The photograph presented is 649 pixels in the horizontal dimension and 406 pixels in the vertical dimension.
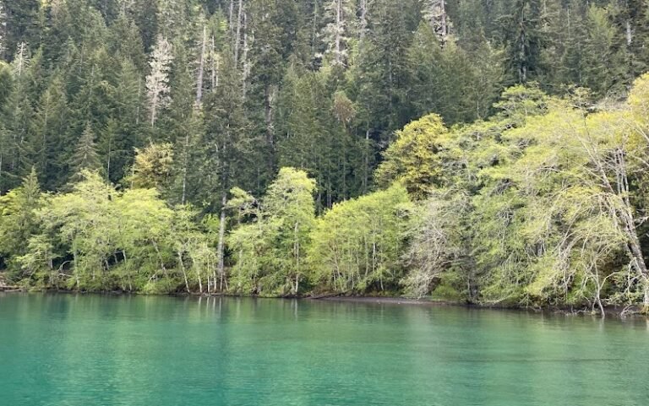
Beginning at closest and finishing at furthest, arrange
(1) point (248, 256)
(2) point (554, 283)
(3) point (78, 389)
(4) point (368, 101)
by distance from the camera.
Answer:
1. (3) point (78, 389)
2. (2) point (554, 283)
3. (1) point (248, 256)
4. (4) point (368, 101)

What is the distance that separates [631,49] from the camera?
1890 inches

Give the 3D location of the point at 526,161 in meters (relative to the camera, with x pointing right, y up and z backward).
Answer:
(12.44, 2.55, -37.22)

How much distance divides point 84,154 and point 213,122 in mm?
17348

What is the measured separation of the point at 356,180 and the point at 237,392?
2055 inches

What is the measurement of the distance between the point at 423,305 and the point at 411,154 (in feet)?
52.7

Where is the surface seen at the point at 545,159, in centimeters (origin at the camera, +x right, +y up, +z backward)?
(1297, 253, -3553)

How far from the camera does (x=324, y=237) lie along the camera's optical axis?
55656mm

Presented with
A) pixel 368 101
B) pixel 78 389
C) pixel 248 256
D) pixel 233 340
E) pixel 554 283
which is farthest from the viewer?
pixel 368 101

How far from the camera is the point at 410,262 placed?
47.5 meters

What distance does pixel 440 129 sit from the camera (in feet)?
192

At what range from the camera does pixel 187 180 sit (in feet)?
215

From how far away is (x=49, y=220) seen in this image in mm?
62625

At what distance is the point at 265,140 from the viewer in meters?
73.0

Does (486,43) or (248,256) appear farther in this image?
(486,43)

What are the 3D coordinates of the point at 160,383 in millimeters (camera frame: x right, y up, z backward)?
(-4556, -5013, -16781)

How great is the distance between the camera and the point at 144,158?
235 feet

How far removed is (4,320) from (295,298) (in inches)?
1141

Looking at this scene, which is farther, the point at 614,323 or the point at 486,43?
the point at 486,43

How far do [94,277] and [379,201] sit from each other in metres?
30.1

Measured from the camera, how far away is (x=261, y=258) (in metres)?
57.5

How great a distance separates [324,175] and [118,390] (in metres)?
52.9

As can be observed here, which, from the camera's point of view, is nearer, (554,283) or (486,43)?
(554,283)
